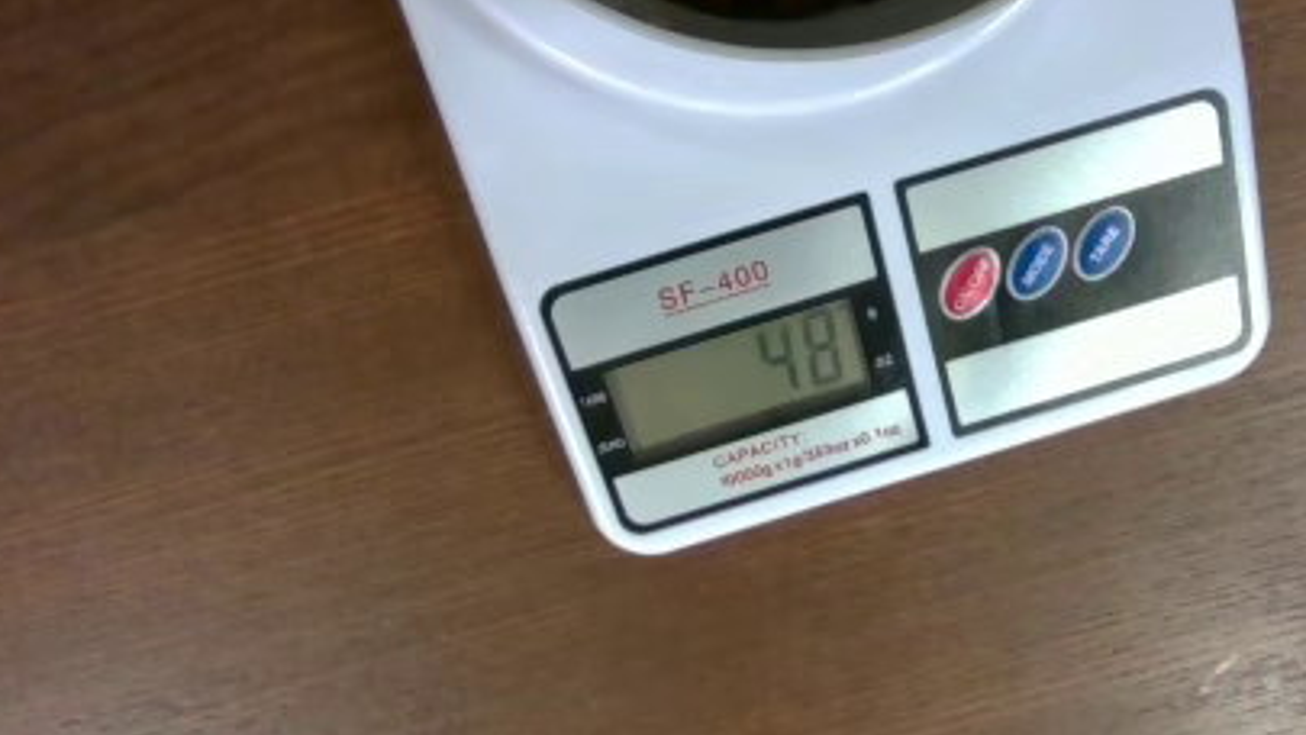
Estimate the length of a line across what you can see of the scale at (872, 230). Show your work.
Actual size ≈ 15.2 cm
Edges: (485, 230), (1232, 2)
Apparent size = √((1232 - 485)² + (230 - 2)²) = 781 px
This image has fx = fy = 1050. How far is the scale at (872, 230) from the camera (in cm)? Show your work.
Distance = focal length · actual size / apparent size = 1050 · 15.2 / 781 = 20.4 cm
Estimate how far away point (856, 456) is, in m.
0.226
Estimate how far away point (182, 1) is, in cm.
20.8
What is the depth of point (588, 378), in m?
0.213
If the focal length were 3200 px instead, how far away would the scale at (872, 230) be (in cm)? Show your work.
Distance = focal length · actual size / apparent size = 3200 · 15.2 / 781 = 62.3 cm
